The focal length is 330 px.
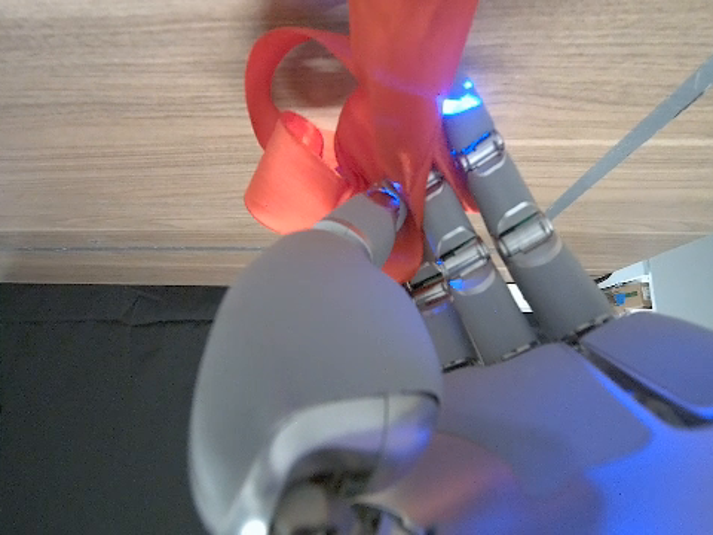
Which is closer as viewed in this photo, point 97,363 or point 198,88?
point 198,88

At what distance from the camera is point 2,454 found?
0.922m

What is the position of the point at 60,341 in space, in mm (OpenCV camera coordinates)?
(-803, 187, 927)

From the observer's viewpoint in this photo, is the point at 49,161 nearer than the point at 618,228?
Yes

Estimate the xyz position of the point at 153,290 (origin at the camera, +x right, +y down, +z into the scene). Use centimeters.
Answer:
(-53.1, 5.8, 89.2)

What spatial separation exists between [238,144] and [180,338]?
75.9cm

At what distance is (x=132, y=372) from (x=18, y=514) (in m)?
0.470

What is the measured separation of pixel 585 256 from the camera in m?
0.478

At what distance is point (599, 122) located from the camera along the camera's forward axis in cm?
21.9

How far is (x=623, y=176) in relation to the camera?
0.908ft

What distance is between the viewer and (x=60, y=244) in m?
0.526

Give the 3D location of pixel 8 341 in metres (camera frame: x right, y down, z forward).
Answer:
(-0.960, 0.190, 0.950)

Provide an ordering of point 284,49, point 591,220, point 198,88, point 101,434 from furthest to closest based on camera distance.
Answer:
point 101,434 → point 591,220 → point 198,88 → point 284,49

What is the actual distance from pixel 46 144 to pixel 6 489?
1.138m

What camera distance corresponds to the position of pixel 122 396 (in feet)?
2.897

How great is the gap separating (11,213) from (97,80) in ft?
1.077

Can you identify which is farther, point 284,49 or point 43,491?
point 43,491

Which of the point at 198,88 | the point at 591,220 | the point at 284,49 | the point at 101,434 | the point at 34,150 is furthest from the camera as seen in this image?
the point at 101,434

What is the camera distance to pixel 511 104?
8.21 inches

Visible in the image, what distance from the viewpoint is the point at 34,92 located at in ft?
0.735

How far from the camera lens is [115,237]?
0.483 m

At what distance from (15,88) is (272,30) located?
0.181 metres

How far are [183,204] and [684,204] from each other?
516 mm
